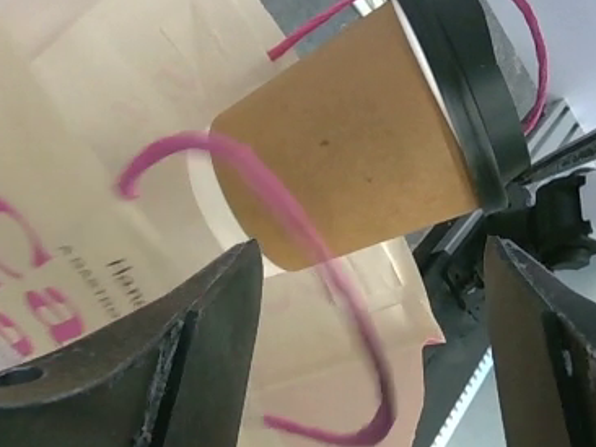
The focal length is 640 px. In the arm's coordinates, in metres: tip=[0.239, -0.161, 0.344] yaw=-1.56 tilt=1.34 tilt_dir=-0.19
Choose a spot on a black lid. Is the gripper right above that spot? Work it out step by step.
Black lid: at (450, 23)
Where the gripper would land: (23, 360)
Error right in the image ≈ 0.029 m
Error up in the image ≈ 0.076 m
Image right, in the arm's axes = (cos(yaw), sin(yaw)) = (cos(-1.56), sin(-1.56)) = (0.011, -1.000)
Image up, in the arm's axes = (-sin(yaw), cos(yaw)) = (1.000, 0.011)
Move = error right · image right + error up · image up = 0.029 · (0.011, -1.000) + 0.076 · (1.000, 0.011) = (0.076, -0.028) m
Target = tip + move = (0.239, -0.161) + (0.076, -0.028) = (0.315, -0.189) m
Length of the move = √(0.076² + (-0.028)²) = 0.081 m
Lined up (within 0.02 m)? 0.081 ≥ 0.02, so no
